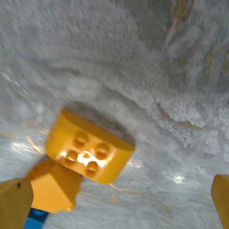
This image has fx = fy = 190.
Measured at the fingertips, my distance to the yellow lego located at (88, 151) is 4.0 centimetres.
